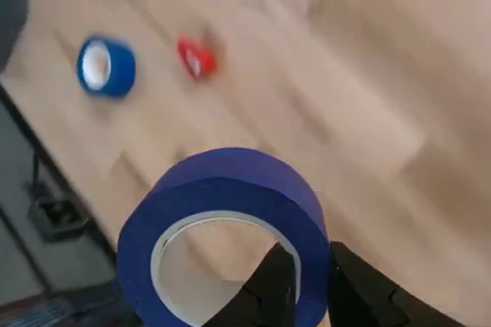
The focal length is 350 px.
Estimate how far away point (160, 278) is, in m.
0.101
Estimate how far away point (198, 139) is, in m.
0.350
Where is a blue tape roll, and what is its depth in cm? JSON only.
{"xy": [105, 59], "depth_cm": 36.7}
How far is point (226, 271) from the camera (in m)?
0.346
